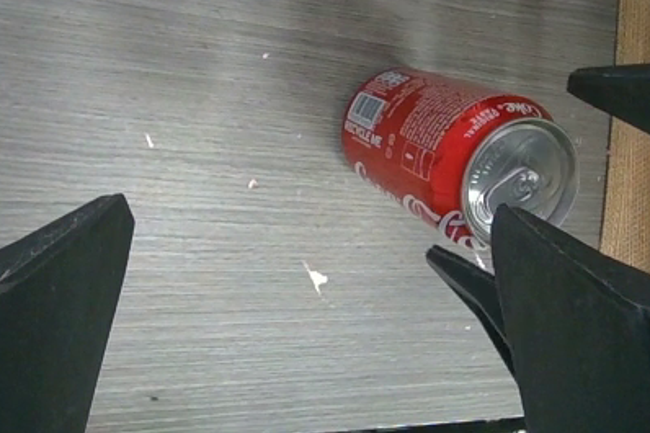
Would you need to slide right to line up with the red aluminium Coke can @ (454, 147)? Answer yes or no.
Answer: Yes
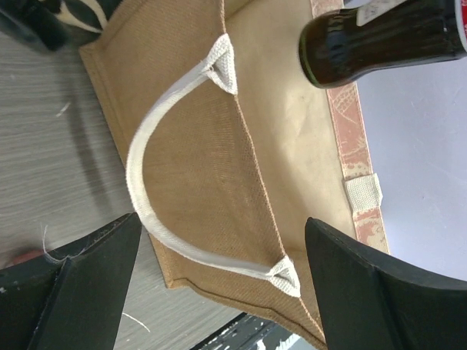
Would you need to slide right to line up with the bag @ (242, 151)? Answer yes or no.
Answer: Yes
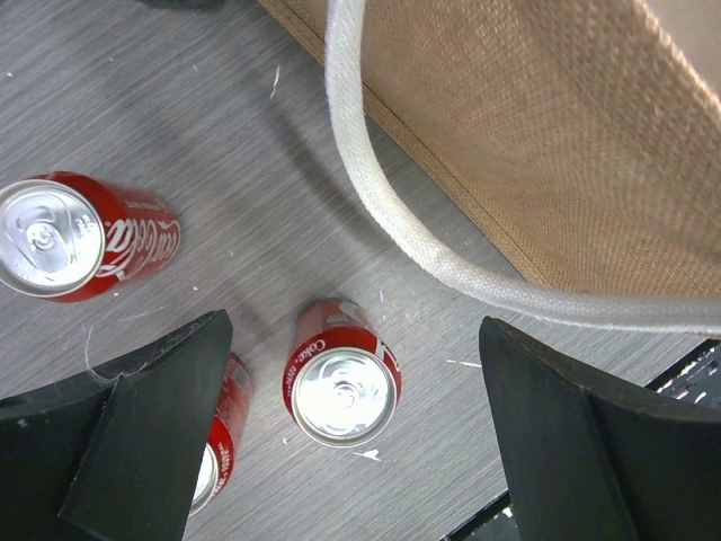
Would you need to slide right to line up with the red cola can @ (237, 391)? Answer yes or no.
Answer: No
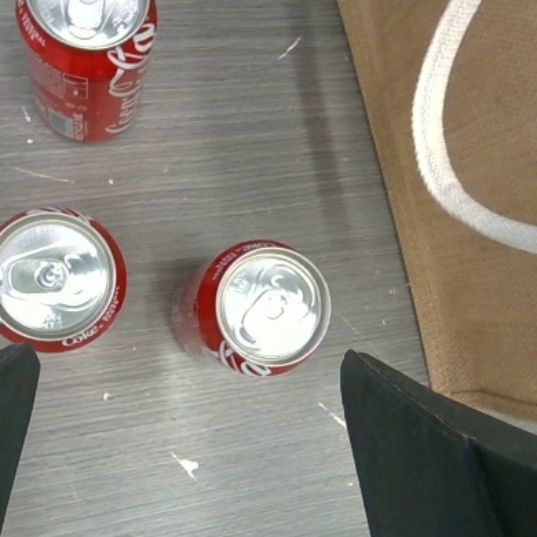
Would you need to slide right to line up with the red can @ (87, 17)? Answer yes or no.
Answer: No
